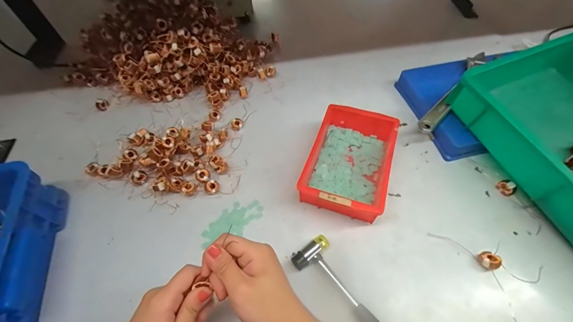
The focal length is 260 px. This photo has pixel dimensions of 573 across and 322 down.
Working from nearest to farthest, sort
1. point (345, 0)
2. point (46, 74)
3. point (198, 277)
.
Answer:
point (198, 277), point (46, 74), point (345, 0)

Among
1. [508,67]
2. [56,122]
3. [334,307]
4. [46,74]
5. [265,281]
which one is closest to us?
[265,281]

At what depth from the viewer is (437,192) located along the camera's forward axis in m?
0.47

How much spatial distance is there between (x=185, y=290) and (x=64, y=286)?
27.3cm

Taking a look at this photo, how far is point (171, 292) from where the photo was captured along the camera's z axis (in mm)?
256

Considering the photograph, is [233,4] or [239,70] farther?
[233,4]

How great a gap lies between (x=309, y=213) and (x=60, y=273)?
0.40 meters

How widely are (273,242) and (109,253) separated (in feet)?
0.87

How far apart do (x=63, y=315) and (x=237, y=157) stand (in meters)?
0.34

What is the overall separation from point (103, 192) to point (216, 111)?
10.32 inches

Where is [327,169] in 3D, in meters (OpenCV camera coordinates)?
(0.075, 0.017, 0.487)

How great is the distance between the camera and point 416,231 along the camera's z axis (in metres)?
0.43

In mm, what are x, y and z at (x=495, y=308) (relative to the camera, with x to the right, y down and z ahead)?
(286, 202, 361)

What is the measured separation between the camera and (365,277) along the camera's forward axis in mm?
380

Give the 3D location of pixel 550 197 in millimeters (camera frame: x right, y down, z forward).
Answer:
(394, 54, 394)

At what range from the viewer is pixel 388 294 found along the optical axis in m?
0.37

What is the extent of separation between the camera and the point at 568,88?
51.6 cm

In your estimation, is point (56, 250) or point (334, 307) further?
point (56, 250)

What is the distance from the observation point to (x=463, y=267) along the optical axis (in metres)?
0.40

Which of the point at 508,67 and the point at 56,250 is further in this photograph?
the point at 508,67

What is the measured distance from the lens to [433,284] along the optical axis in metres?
0.38

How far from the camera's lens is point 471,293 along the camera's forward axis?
37.5 centimetres

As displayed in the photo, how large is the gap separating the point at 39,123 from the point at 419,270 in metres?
0.81
